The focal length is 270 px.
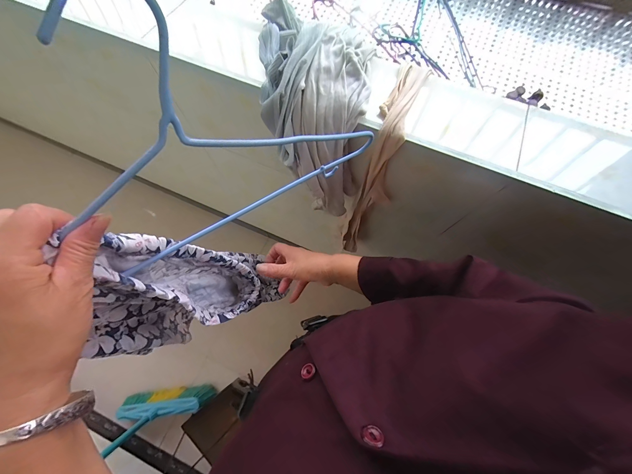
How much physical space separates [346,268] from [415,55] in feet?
1.763

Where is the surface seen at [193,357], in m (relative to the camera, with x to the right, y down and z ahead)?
(-0.524, 0.514, 1.156)

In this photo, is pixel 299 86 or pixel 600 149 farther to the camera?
pixel 600 149

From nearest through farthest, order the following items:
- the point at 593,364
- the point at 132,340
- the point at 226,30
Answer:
the point at 593,364, the point at 132,340, the point at 226,30

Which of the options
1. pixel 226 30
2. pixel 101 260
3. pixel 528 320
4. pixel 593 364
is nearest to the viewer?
pixel 593 364

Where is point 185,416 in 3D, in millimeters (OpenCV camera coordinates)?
(-509, 699, 1055)

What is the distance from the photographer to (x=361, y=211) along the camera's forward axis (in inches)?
22.23

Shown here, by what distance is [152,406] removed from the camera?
962mm

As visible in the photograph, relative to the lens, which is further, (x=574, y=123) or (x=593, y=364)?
(x=574, y=123)

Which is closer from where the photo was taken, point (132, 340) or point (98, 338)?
point (98, 338)

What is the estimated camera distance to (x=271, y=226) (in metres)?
1.096

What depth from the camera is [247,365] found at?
1.161m

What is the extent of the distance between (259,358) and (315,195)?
0.959 m

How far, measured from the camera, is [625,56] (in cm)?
62.7

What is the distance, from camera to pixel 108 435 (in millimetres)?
959

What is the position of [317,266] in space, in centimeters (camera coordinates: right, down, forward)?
(0.2, 4.5, 41.8)

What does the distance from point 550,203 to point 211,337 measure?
3.920 ft

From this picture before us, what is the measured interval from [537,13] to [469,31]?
0.201 metres

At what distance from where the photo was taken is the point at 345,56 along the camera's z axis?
1.213 ft

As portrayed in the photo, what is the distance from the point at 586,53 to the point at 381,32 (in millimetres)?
470

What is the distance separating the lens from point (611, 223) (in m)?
0.359

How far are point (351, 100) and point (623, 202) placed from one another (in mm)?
386

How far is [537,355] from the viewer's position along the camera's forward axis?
176 mm
